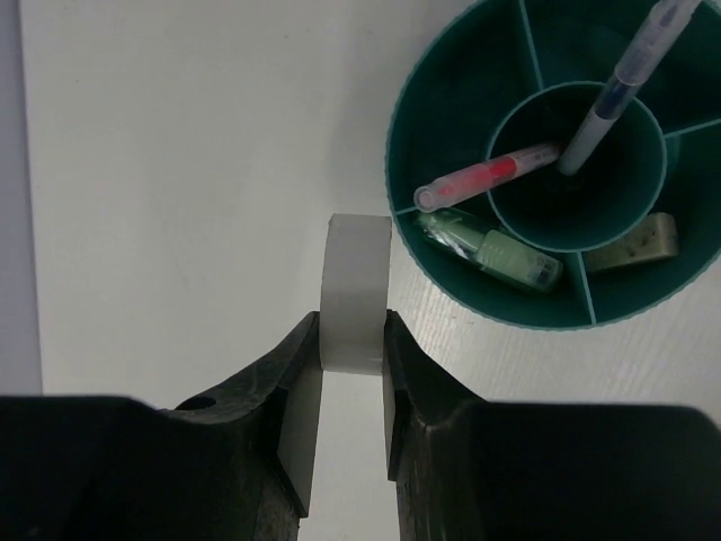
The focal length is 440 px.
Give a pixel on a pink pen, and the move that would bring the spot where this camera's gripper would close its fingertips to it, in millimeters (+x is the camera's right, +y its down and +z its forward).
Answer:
[484,179], offset (45, -49, 0)

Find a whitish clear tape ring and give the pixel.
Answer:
(355, 287)

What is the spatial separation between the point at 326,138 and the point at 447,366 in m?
0.182

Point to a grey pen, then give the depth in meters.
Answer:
(625, 79), 0.133 meters

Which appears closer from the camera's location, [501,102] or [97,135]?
[501,102]

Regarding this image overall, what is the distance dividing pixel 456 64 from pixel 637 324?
0.197 m

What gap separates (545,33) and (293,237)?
0.203 m

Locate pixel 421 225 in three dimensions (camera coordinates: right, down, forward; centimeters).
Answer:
(2.6, -2.1, 22.7)

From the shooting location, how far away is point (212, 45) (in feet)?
0.984

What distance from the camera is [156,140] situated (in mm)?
328

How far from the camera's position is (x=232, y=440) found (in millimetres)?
54

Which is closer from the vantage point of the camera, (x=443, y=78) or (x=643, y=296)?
(x=643, y=296)

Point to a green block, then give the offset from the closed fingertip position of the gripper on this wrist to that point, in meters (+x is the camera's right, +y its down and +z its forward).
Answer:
(496, 254), offset (0.071, -0.026, 0.080)

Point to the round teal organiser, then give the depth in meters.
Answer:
(530, 319), 0.209 meters

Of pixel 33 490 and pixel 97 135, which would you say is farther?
pixel 97 135

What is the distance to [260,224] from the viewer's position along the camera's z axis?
325 mm

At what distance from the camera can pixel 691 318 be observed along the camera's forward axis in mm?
274

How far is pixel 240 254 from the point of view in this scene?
1.101 feet

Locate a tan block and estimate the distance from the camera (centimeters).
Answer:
(633,245), 21.1 centimeters

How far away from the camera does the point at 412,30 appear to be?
0.886 feet

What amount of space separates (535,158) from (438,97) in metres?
0.101

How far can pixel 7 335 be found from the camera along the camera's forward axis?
14.85 inches

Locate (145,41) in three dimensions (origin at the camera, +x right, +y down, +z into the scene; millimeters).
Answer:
(-159, -160, 310)
